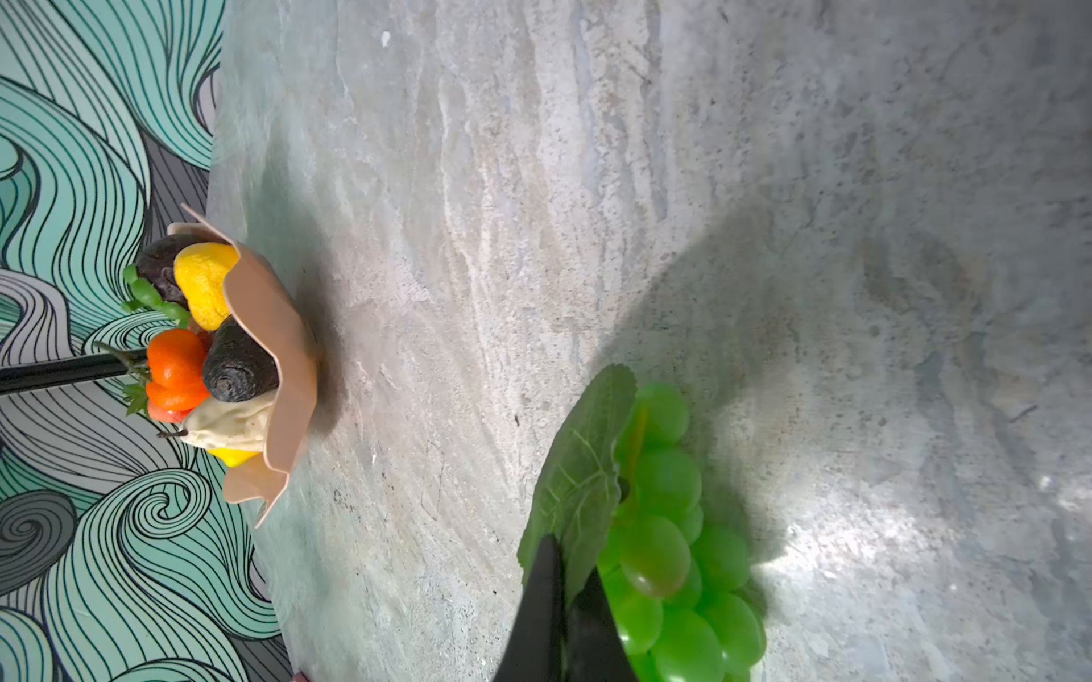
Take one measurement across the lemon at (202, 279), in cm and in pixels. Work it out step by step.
Actual size: about 5.9 cm
Endpoints: (196, 322), (209, 242)
Size in the image = sqrt((209 - 196)^2 + (322 - 242)^2) = 81 px
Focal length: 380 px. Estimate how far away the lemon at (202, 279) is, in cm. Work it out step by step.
Distance from the camera = focal length * actual size / size in the image = 380 * 5.9 / 81 = 27.7 cm
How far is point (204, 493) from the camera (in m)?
0.698
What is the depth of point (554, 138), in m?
0.156
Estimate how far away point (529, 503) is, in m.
0.200
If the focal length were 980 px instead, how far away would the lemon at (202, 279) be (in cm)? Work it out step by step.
Distance from the camera = focal length * actual size / size in the image = 980 * 5.9 / 81 = 71.4 cm
